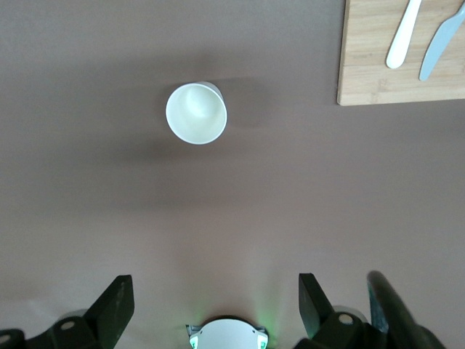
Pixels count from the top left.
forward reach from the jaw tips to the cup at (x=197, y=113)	27.7cm
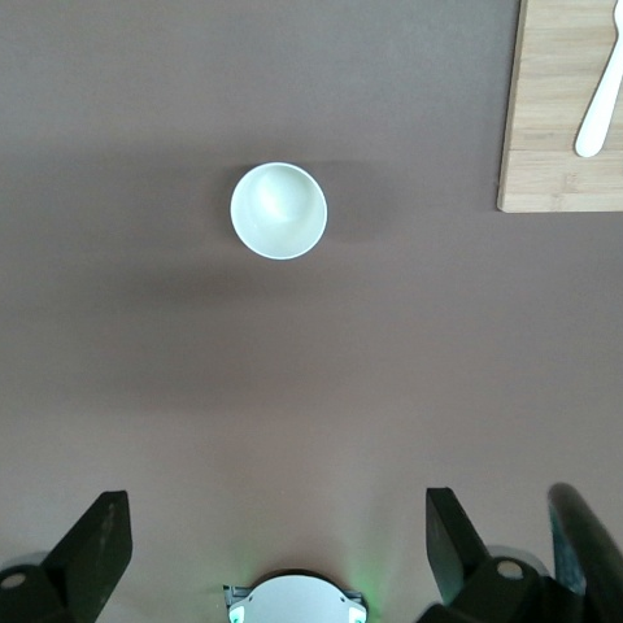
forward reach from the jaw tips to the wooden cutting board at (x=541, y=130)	28.6cm
